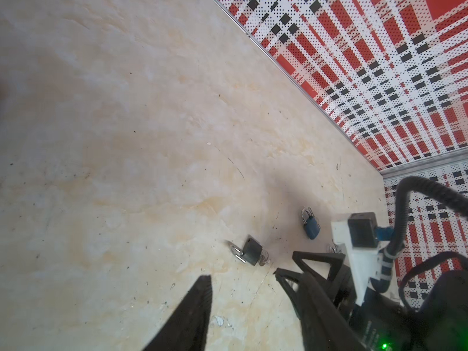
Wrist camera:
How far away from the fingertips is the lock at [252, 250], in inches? 9.6
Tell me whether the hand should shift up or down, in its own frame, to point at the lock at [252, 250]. down
